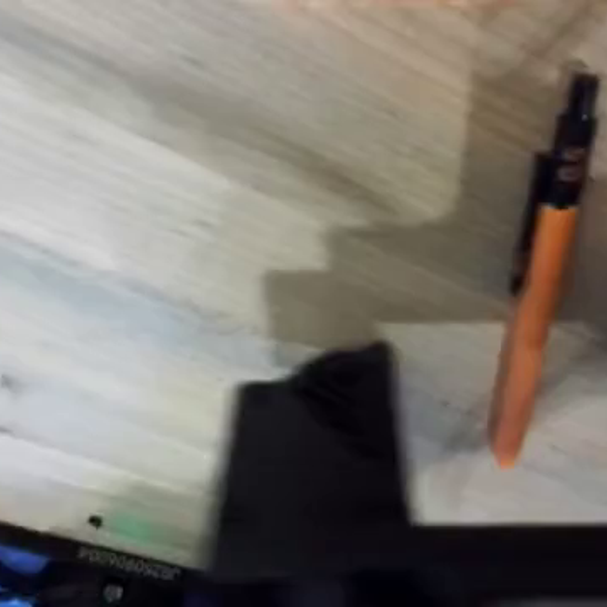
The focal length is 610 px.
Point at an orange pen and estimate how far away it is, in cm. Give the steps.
Location: (545, 245)
Edge pixels: (514, 263), (563, 274)
Apparent size = sqrt((563 - 514)^2 + (274 - 263)^2) = 50 px
True size ≈ 1.4 cm
Depth = focal length * true size / apparent size = 610 * 1.4 / 50 = 17.1 cm
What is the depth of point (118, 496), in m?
0.253
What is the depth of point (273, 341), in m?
0.203
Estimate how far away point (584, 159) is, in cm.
15.5
